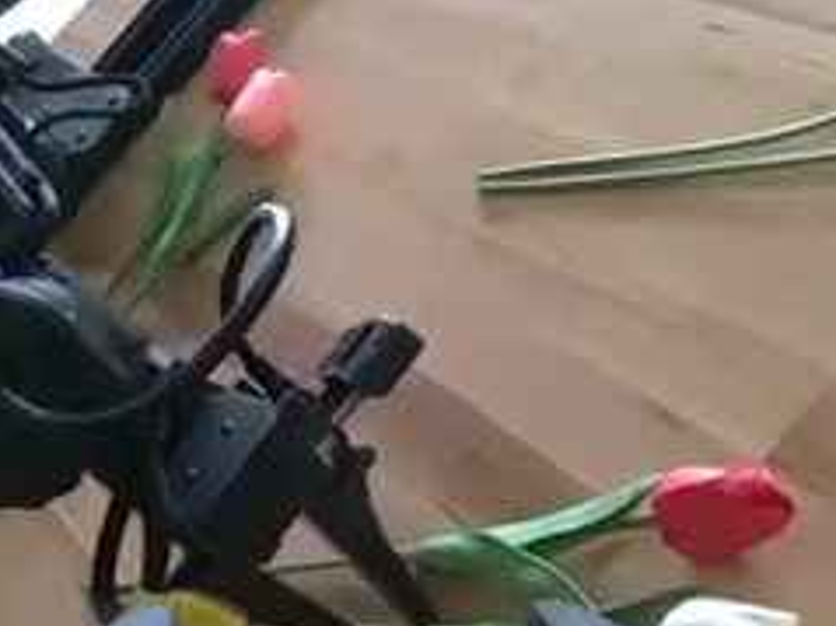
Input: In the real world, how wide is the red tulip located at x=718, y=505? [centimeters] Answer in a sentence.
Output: To fit around the red tulip located at x=718, y=505, the fingers should spread 4.6 cm.
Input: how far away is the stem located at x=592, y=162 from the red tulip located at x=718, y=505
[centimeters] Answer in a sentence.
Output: The estimated distance from the stem located at x=592, y=162 to the red tulip located at x=718, y=505 is 20.5 cm.
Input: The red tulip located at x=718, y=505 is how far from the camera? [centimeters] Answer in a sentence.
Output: The red tulip located at x=718, y=505 lies at roughly 38.9 cm from the camera.
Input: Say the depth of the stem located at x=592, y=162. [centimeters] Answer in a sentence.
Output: Seen from the camera, the stem located at x=592, y=162 lies at a depth of 52.5 cm.
